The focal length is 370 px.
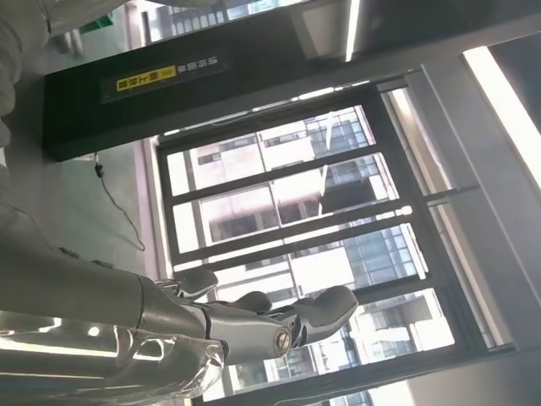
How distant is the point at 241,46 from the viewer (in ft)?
1.606

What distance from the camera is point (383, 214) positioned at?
298.6 cm

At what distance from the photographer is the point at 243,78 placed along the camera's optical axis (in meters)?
0.472

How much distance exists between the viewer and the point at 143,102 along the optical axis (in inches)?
18.59

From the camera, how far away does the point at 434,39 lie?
0.452 metres

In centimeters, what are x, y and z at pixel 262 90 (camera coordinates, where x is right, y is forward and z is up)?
(-1.0, 46.4, 14.2)

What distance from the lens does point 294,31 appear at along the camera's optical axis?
1.590 feet

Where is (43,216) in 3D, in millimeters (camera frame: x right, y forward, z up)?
(-295, 460, -17)

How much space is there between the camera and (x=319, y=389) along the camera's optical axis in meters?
2.562

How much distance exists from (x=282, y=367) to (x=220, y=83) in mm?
2634

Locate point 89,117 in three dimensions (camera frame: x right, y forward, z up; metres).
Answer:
(-0.242, 0.477, 0.113)

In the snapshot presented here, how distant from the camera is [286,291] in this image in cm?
297.6

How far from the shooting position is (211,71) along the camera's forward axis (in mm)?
479
